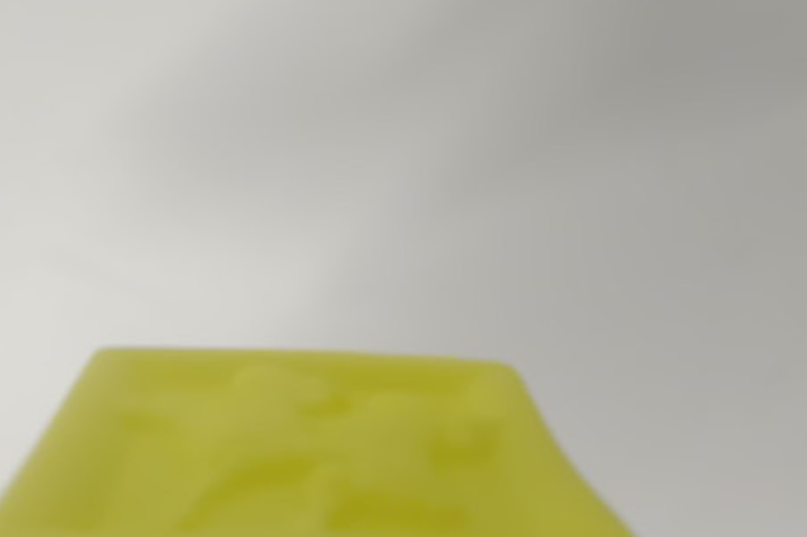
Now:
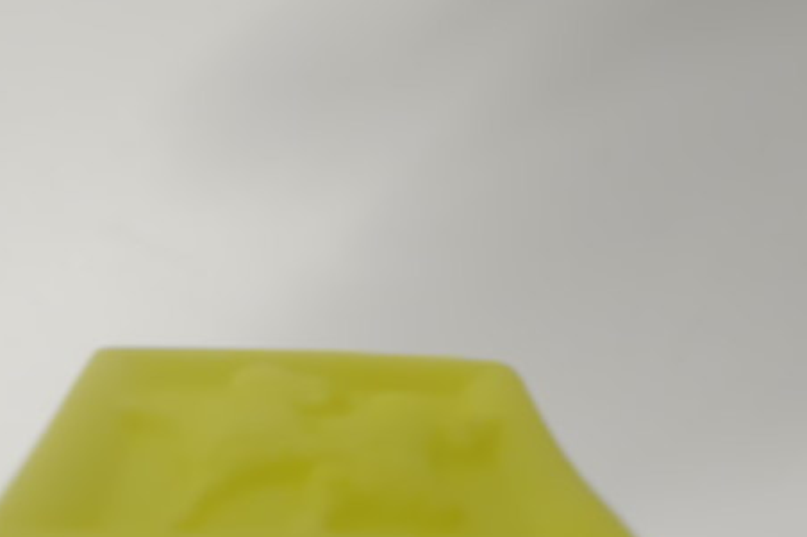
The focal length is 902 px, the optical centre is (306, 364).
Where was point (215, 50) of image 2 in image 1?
[185, 40]
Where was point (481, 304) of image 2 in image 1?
[516, 351]
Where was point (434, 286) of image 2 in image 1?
[459, 330]
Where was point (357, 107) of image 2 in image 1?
[365, 111]
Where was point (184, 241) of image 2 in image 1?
[151, 276]
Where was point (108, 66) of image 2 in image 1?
[51, 60]
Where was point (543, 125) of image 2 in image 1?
[596, 133]
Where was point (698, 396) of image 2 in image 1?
[781, 462]
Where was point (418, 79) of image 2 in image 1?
[441, 75]
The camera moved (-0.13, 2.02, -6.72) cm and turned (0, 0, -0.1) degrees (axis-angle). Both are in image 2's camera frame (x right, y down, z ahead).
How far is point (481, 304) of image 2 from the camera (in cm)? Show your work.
Match in image 1: (516, 351)
Lens distortion: small
Corrected for the turn = (516, 351) rotated by (0, 0, 0.1) degrees = (516, 351)
Disparity in y = 351 - 304 = 47 px
Pixels from centre = 351 - 364 = -13 px
Depth = (focal length · move down - pixels from centre · move ahead) / disparity = (902 · 2.02 - (-13) · (-6.72)) / 47 = (1822.04 - 87.36) / 47 = 1734.68 / 47 = 36.9 cm
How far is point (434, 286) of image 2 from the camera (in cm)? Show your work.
Match in image 1: (459, 330)
Lens distortion: small
Corrected for the turn = (459, 330) rotated by (0, 0, 0.1) degrees = (459, 330)
Disparity in y = 330 - 286 = 44 px
Pixels from centre = 330 - 364 = -34 px
Depth = (focal length · move down - pixels from centre · move ahead) / disparity = (902 · 2.02 - (-34) · (-6.72)) / 44 = (1822.04 - 228.48) / 44 = 1593.56 / 44 = 36.2 cm
